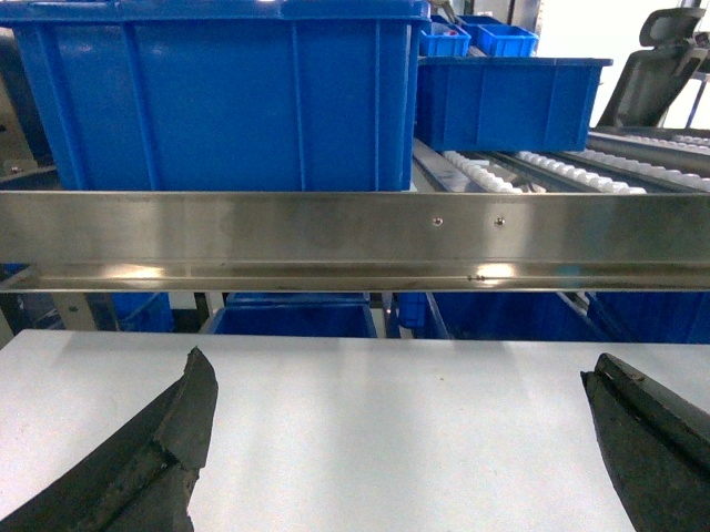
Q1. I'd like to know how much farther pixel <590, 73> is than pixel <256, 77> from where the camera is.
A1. Roughly 48.6 cm.

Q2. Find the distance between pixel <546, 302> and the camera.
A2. Around 120.7 cm.

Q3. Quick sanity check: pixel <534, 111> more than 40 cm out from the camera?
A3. yes

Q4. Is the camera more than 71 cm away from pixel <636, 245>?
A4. no

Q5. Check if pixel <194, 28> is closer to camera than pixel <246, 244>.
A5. yes

